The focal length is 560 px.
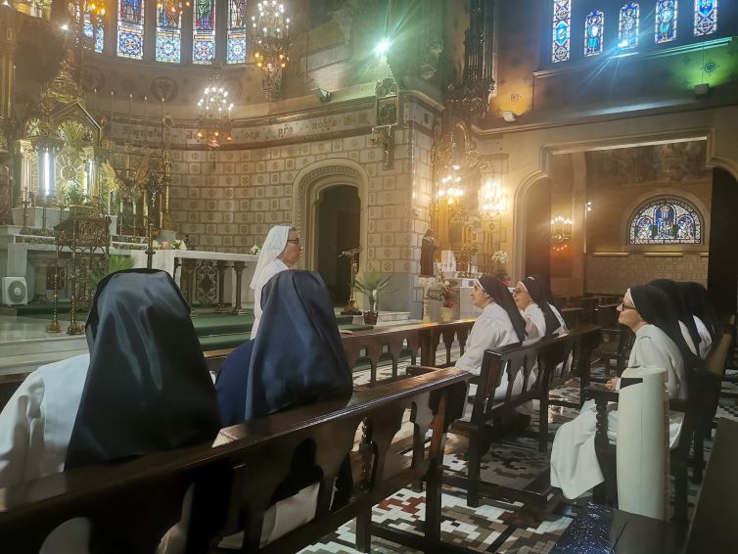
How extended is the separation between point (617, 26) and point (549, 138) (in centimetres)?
395

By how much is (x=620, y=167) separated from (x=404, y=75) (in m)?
14.2

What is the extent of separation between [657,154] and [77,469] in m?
25.3

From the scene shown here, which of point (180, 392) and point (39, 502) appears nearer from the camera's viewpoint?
point (39, 502)

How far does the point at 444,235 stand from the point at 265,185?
5132mm

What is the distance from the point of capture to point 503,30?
17.6 m

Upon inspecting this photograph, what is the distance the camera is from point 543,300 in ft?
21.3

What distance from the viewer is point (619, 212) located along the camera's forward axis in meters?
24.0

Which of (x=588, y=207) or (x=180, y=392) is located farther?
(x=588, y=207)

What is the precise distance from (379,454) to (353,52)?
13908 mm

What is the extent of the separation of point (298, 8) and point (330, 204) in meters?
5.52

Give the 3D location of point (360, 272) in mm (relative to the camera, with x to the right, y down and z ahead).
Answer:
(-208, -110, 14078)

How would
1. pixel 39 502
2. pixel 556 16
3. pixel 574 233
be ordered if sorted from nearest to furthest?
pixel 39 502
pixel 556 16
pixel 574 233

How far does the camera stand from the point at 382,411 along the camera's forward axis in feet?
7.61

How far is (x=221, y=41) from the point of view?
55.3 feet

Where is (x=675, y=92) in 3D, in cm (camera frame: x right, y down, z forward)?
(793, -477, 1455)

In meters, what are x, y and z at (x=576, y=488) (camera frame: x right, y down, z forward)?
(1.26, 1.28, 3.40)

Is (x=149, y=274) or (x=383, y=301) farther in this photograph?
(x=383, y=301)

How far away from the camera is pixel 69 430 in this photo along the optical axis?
1.66 metres

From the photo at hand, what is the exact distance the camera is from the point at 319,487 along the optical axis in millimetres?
2086

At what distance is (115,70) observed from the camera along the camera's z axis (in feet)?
52.5

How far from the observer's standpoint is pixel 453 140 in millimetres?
14516

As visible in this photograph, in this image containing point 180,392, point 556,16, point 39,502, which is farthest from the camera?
point 556,16
